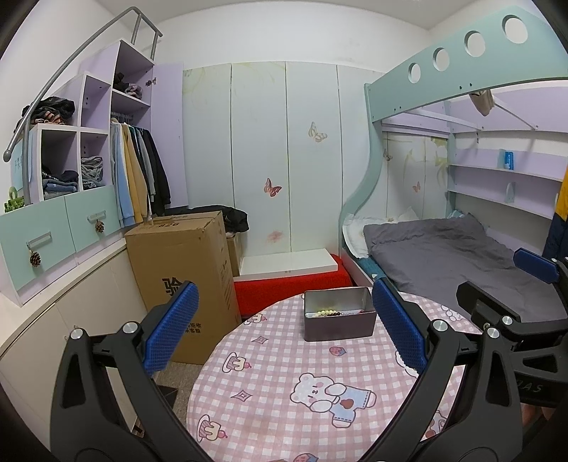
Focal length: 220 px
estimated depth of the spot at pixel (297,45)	4.3 feet
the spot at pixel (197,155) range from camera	4.7 feet
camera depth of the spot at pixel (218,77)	4.3 feet
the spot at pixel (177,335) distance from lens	0.3 feet
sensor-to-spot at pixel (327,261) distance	4.7 feet
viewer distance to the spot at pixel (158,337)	0.2 feet
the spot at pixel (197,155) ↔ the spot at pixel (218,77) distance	2.0 feet
